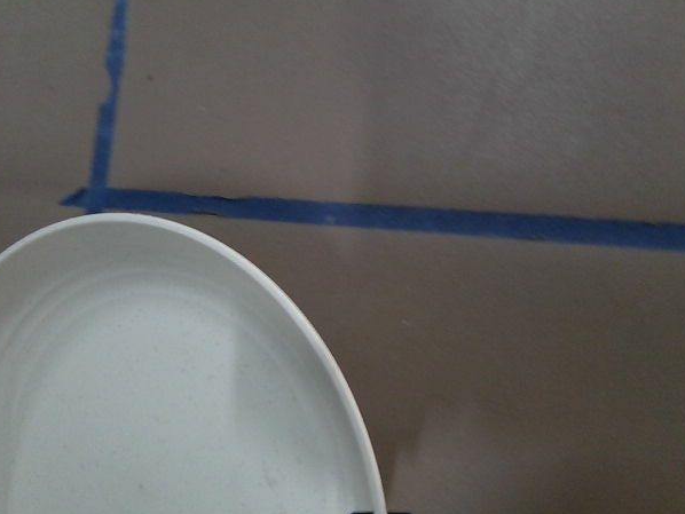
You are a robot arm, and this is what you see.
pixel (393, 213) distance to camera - 214mm
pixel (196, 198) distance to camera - 233mm
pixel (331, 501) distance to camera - 175mm
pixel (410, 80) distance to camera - 218mm
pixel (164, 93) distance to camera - 242mm
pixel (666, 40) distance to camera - 198mm
